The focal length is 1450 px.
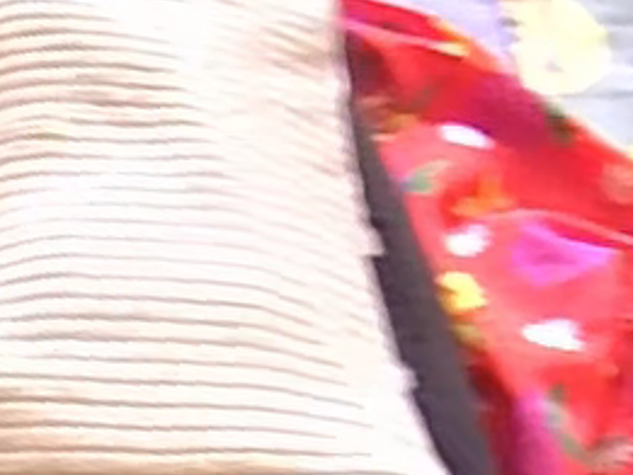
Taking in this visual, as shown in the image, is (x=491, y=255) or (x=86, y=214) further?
(x=491, y=255)

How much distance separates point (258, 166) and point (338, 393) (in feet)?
0.469

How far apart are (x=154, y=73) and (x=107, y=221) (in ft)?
0.353

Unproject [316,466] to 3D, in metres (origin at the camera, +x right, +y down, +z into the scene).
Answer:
(0.000, 0.095, 0.606)

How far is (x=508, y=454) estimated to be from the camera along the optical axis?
2.494ft

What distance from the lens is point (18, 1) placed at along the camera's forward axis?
755 mm

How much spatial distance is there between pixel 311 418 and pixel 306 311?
64 mm

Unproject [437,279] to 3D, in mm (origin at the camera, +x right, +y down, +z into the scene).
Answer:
(68, 24, 837)

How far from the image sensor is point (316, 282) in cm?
69.3

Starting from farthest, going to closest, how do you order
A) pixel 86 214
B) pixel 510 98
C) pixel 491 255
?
1. pixel 510 98
2. pixel 491 255
3. pixel 86 214

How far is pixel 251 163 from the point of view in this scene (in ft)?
2.401

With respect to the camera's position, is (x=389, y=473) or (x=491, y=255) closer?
(x=389, y=473)

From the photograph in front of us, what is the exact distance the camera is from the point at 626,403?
0.848 metres

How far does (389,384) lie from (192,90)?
6.96 inches

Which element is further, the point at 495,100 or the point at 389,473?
the point at 495,100

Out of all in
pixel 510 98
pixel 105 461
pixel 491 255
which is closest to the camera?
pixel 105 461

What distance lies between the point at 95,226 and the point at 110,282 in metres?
0.032

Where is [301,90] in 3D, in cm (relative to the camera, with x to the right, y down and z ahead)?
(-0.8, -8.1, 80.9)

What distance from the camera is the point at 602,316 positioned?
32.72 inches

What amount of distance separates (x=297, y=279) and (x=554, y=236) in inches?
9.65

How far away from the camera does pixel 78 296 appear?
2.027ft

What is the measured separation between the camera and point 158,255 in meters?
0.643

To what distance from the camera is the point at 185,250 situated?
652mm
